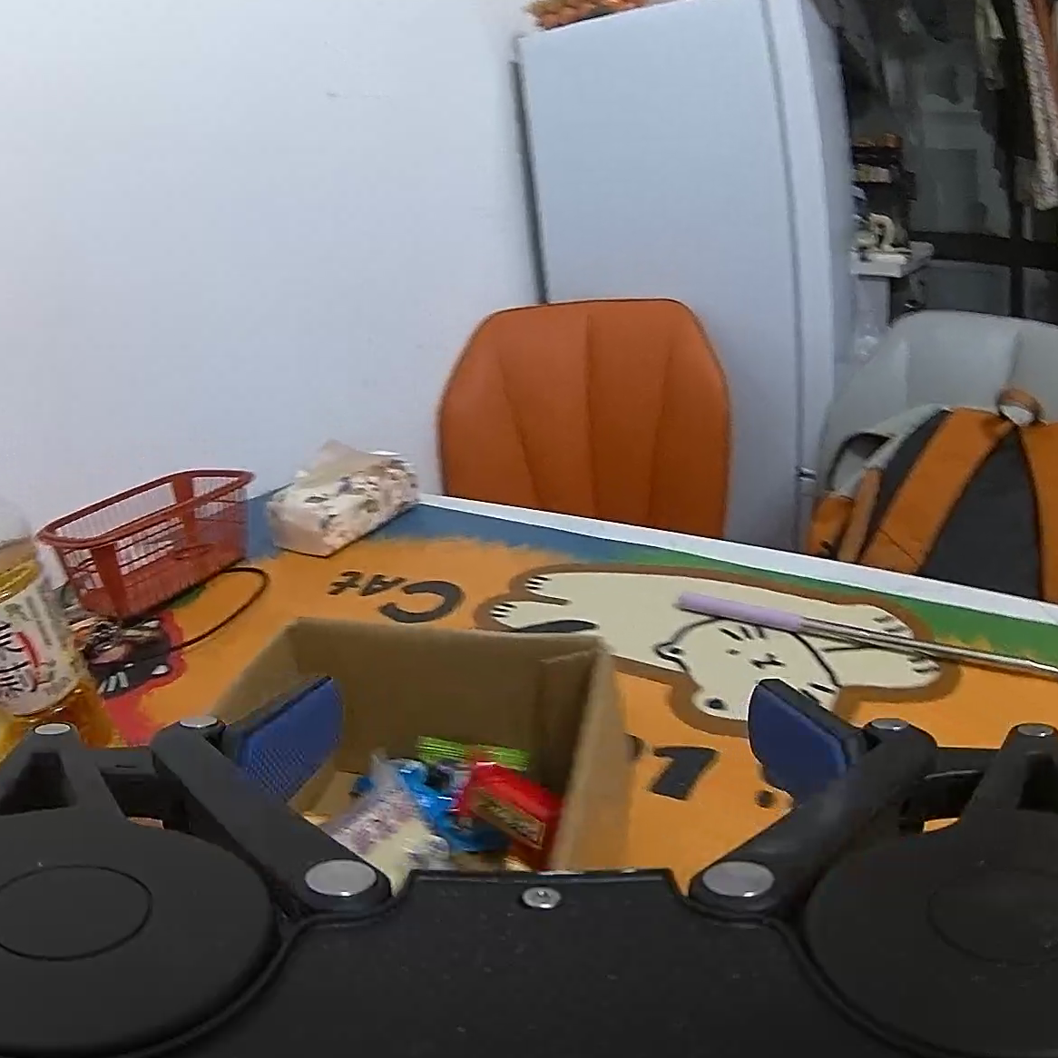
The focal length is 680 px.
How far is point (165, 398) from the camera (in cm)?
71.8
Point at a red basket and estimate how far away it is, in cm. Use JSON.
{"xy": [155, 540], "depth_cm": 53.1}
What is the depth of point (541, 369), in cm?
110.7
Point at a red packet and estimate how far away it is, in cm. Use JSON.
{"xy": [509, 808], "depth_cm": 25.6}
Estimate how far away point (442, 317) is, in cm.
106.6
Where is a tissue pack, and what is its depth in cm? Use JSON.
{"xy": [346, 513], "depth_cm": 62.4}
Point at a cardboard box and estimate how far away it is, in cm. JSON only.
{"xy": [432, 667], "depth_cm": 29.2}
